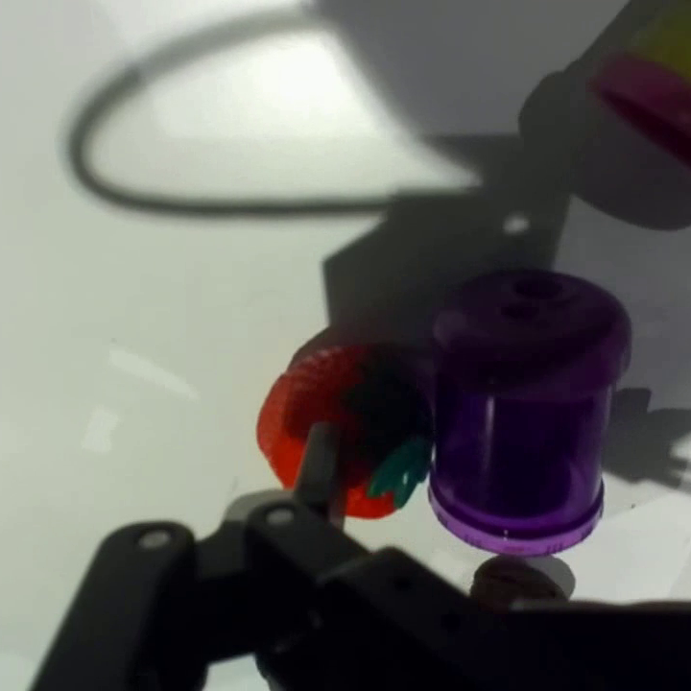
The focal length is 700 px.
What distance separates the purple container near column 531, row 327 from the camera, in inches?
About 6 inches.
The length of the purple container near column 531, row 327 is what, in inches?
About 3 inches.
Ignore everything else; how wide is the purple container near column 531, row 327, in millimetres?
About 39 millimetres.
